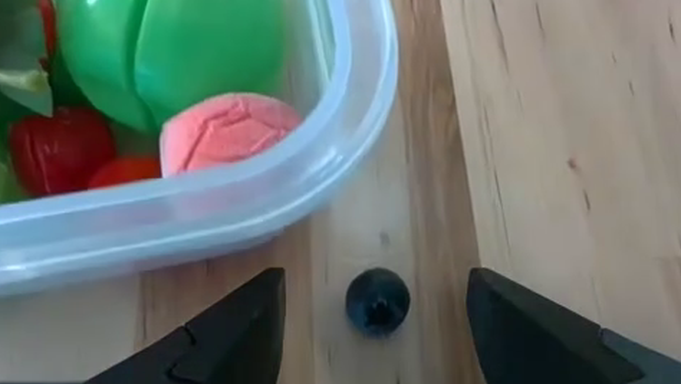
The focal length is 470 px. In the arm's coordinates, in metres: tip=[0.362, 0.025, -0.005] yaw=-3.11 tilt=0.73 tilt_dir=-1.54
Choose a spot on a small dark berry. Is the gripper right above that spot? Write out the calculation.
Small dark berry: at (378, 301)
Going straight down, the gripper lands at: (386, 293)
Error right in the image: about -0.002 m
Error up in the image: about -0.002 m
Image right, in the arm's axes = (cos(yaw), sin(yaw)) = (cos(-3.11), sin(-3.11)) = (-1.000, -0.032)
Image up, in the arm's axes = (-sin(yaw), cos(yaw)) = (0.032, -1.000)
Move = error right * image right + error up * image up = -0.002 * (-1.000, -0.032) + (-0.002) * (0.032, -1.000) = (0.002, 0.002) m
Target = tip + move = (0.362, 0.025) + (0.002, 0.002) = (0.364, 0.027) m
Distance to move = sqrt(0.002^2 + 0.002^2) = 0.003 m
Lined up (within 0.02 m)? 0.003 < 0.02, so yes
